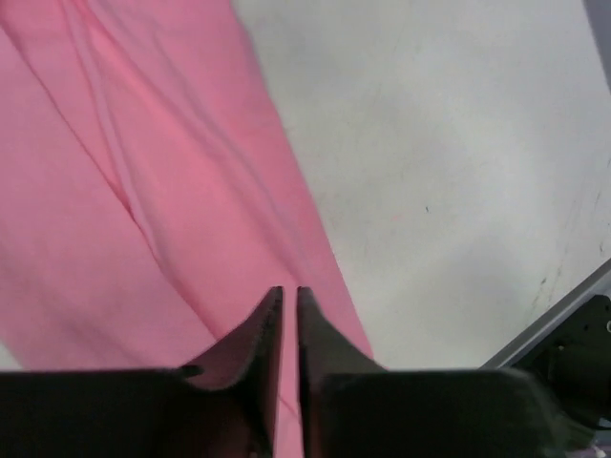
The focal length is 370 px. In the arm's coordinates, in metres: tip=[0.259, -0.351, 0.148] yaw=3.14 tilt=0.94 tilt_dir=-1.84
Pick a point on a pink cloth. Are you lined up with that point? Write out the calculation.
Pink cloth: at (158, 205)
Going straight down, the gripper lands at: (235, 274)
Gap right in the image ≈ -0.054 m
Gap up in the image ≈ 0.049 m
Image right, in the arm's axes = (cos(yaw), sin(yaw)) = (cos(3.14), sin(3.14)) = (-1.000, 0.002)
Image up, in the arm's axes = (-sin(yaw), cos(yaw)) = (-0.002, -1.000)
Move = gap right * image right + gap up * image up = -0.054 * (-1.000, 0.002) + 0.049 * (-0.002, -1.000) = (0.054, -0.049) m
Target = tip + move = (0.259, -0.351) + (0.054, -0.049) = (0.313, -0.400) m
Length of the move = sqrt(0.054^2 + (-0.049)^2) = 0.073 m
Lined up (within 0.02 m)? 0.073 >= 0.02, so no
